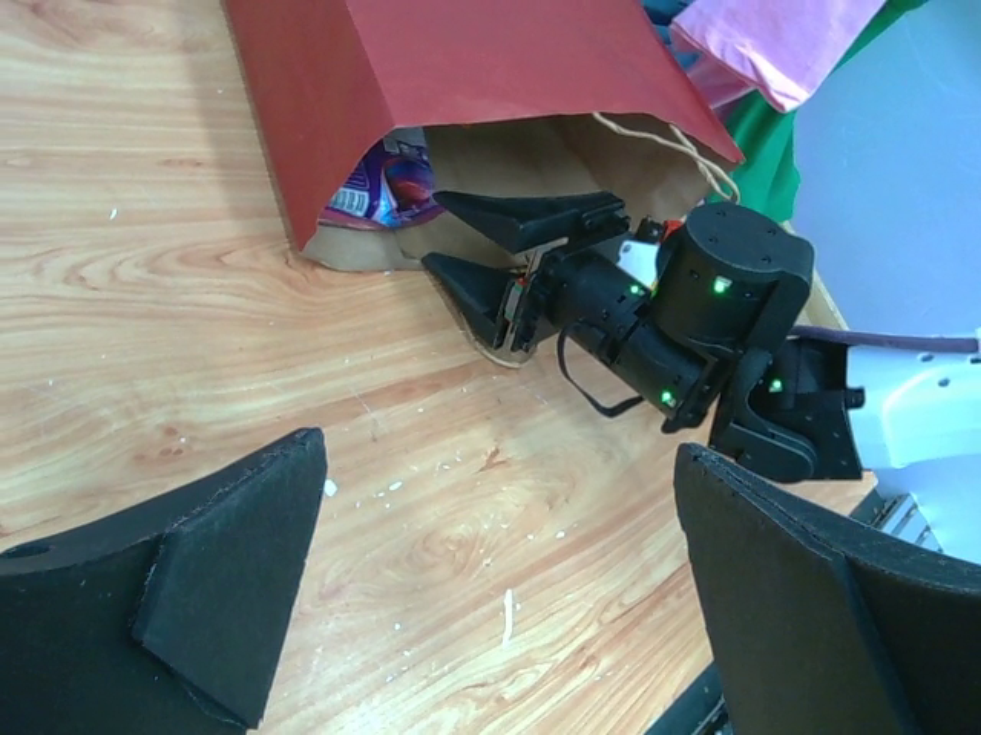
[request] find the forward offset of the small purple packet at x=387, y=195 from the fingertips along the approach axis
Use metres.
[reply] roughly 0.271 metres
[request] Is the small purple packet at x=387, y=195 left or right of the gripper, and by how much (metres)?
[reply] left 0.082 metres
